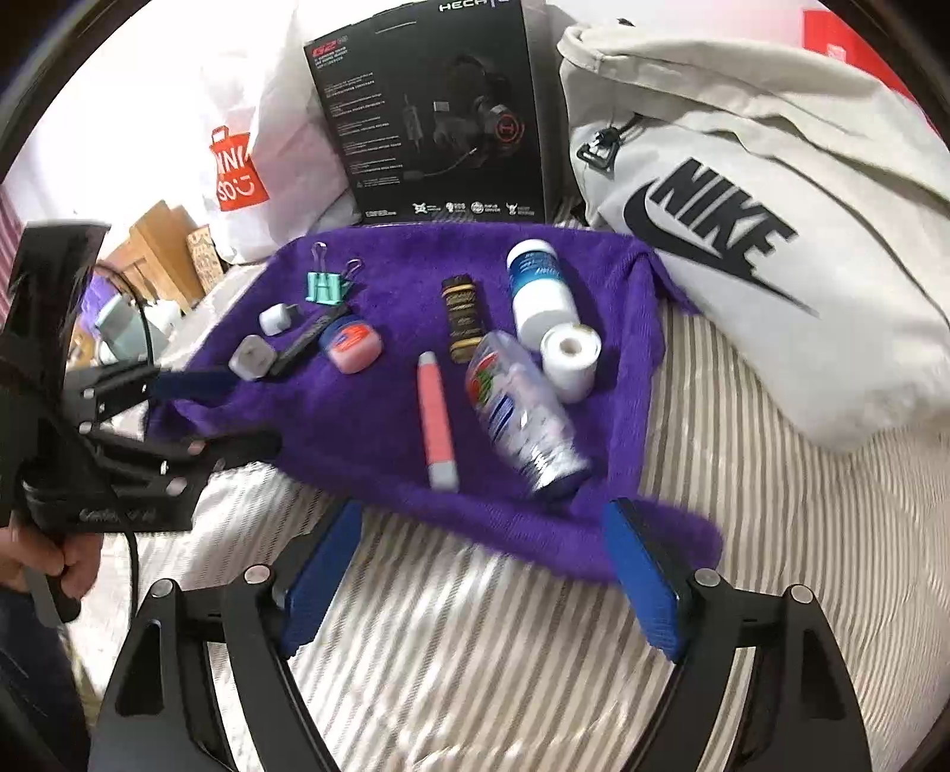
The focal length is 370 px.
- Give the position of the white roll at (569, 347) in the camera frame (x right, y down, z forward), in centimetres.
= [4.4, -2.9, 18.2]
